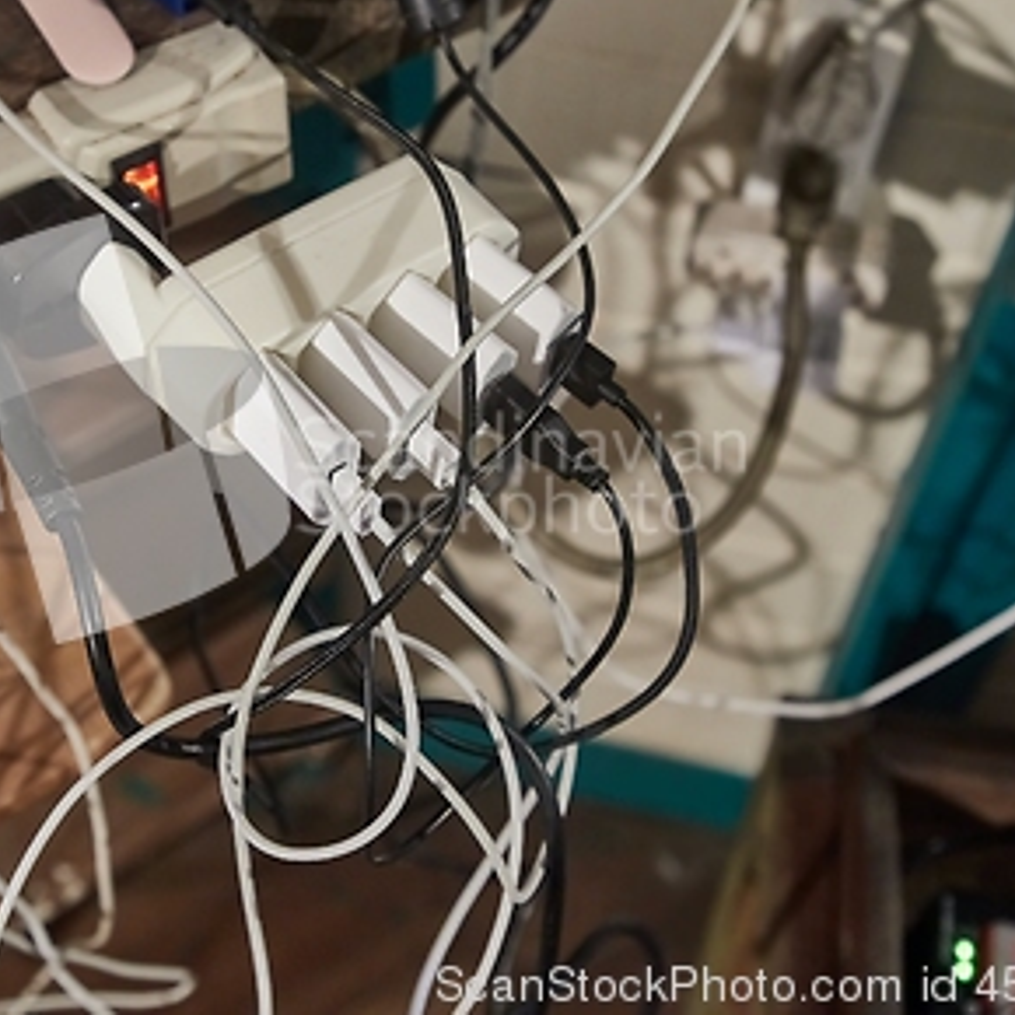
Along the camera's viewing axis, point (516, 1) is 742 mm out.
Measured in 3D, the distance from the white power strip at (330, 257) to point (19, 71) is 108 mm.
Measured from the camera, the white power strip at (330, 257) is 653 mm away.
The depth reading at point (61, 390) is 671 mm.
